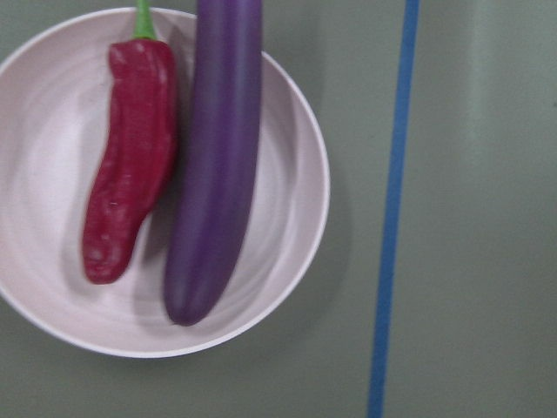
**Question:** What distance is the spot at (507, 163) from the camera at (centimeters)?
**Answer:** 28.8 cm.

**Question:** i need the depth for the spot at (22, 333)
Answer in centimeters.
**Answer:** 22.9 cm.

**Question:** How far into the scene is the spot at (237, 293), counting from the camera (centimeters)?
**Answer:** 23.9 cm.

**Question:** depth check: the spot at (326, 30) vs the spot at (247, 360), which is farther
**Answer:** The spot at (326, 30).

**Question:** I'd like the distance from the camera to the spot at (421, 324). Answer in centimeters.
**Answer:** 26.1 cm.

